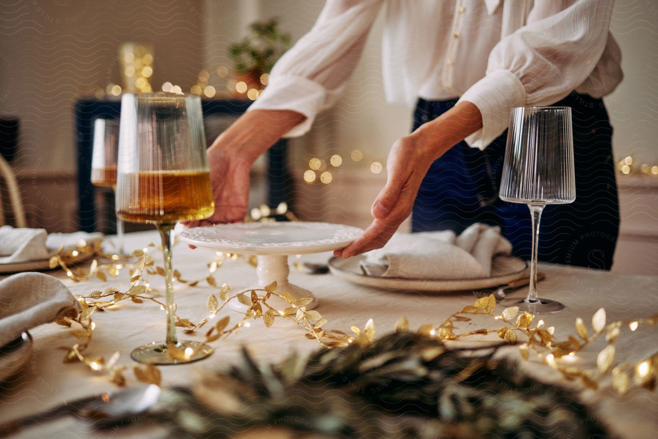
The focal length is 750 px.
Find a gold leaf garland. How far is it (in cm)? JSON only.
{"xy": [336, 336], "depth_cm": 81.1}
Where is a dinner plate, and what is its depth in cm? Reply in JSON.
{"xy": [496, 278], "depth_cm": 94.7}
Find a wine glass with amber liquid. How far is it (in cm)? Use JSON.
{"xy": [164, 189], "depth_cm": 73.3}
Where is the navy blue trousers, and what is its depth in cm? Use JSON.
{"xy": [559, 224], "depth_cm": 125.0}
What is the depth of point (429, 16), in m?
1.252
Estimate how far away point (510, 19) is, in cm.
109.5
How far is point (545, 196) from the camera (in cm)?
87.7
